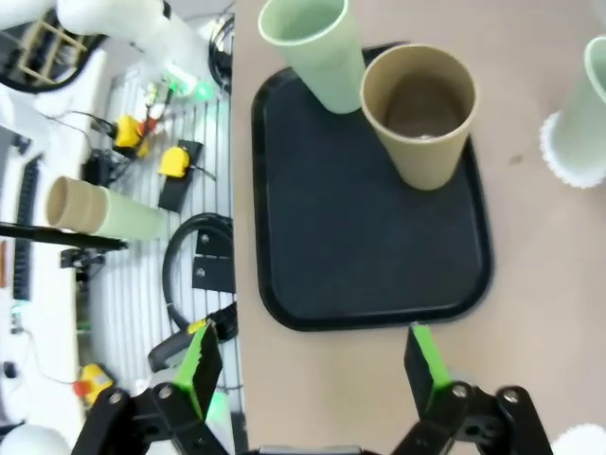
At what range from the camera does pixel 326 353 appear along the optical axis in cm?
37.4

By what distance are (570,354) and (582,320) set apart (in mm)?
40

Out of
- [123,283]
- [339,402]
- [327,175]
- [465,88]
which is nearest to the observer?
[465,88]

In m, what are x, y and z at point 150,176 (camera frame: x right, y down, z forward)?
(-0.342, -0.137, 0.701)

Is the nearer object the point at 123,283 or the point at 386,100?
the point at 386,100

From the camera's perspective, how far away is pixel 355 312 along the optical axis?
1.208 feet

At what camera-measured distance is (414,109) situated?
31.1cm

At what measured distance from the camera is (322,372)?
372 millimetres

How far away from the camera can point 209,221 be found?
2.016 ft

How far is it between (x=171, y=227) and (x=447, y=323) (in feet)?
1.786

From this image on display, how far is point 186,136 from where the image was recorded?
0.677m

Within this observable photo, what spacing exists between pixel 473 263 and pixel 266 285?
0.236 metres

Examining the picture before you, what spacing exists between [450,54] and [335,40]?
102 mm

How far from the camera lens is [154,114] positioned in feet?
2.190

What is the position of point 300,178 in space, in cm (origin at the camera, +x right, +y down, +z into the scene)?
(-0.4, -7.3, 41.3)

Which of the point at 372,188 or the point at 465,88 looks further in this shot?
the point at 372,188

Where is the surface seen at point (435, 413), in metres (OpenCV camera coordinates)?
(0.036, 0.048, 0.081)

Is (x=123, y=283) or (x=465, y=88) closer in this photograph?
(x=465, y=88)

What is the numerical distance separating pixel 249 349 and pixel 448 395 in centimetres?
34.7

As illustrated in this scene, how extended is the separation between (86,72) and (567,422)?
1286 mm

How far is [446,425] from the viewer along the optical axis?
7.5 cm

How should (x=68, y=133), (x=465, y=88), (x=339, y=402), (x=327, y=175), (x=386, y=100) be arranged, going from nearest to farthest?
(x=465, y=88) → (x=386, y=100) → (x=339, y=402) → (x=327, y=175) → (x=68, y=133)

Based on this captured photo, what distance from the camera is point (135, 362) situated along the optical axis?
2.151 feet
